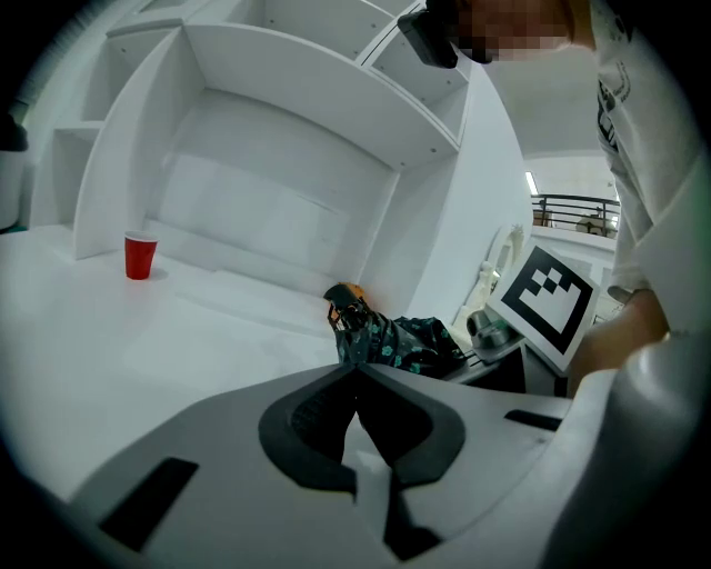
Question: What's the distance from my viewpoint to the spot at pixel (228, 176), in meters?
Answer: Around 0.359 meters

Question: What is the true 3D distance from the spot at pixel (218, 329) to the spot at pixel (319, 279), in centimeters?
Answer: Around 34.7 centimeters

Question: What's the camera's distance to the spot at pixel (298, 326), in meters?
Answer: Around 0.325 meters

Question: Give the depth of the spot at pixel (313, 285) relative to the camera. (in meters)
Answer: Around 0.533 meters

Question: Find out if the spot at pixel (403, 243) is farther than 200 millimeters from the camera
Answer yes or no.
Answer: Yes

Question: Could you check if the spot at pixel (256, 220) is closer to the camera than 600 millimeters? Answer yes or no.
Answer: Yes

